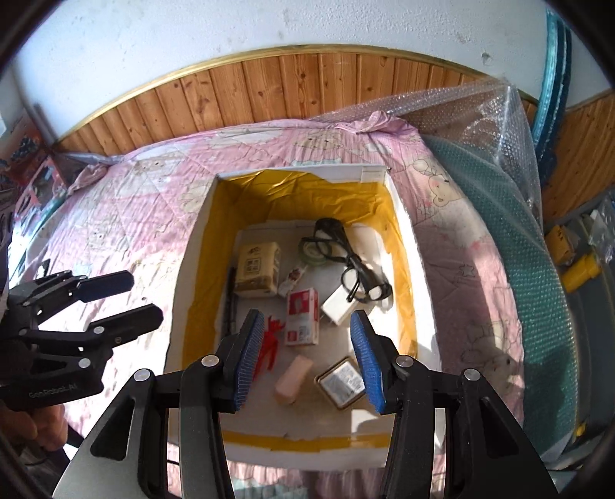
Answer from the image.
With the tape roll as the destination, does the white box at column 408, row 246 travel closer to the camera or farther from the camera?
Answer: farther
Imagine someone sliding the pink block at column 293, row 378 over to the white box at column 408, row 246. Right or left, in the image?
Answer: right
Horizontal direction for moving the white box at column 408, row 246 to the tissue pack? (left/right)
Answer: left
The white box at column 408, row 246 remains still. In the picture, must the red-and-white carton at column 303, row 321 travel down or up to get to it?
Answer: up
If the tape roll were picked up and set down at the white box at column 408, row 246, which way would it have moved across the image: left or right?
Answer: right
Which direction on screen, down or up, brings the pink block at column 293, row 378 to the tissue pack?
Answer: up
